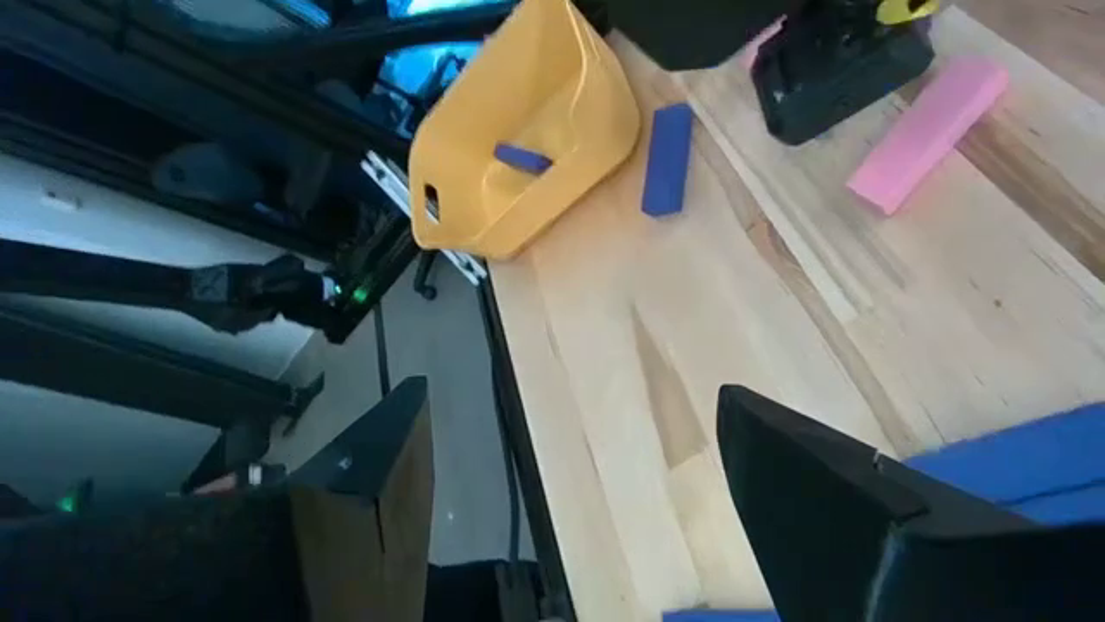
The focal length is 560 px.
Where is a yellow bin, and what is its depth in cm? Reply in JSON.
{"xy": [539, 95], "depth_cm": 50.1}
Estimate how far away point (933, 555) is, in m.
0.05
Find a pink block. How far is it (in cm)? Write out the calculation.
Position in the image: (969, 85)
Endpoints: (907, 111), (951, 150)
Size in the image = √((951 - 907)² + (150 - 111)²) = 59 px
True size ≈ 2.7 cm
Depth = focal length · true size / size in the image = 560 · 2.7 / 59 = 25.6 cm
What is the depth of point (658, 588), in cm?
31.7
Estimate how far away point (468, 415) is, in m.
1.94
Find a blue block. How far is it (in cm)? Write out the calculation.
Position in the image: (674, 120)
Endpoints: (660, 215), (675, 104)
Size in the image = √((675 - 660)² + (215 - 104)²) = 112 px
True size ≈ 8.0 cm
Depth = focal length · true size / size in the image = 560 · 8.0 / 112 = 40.0 cm
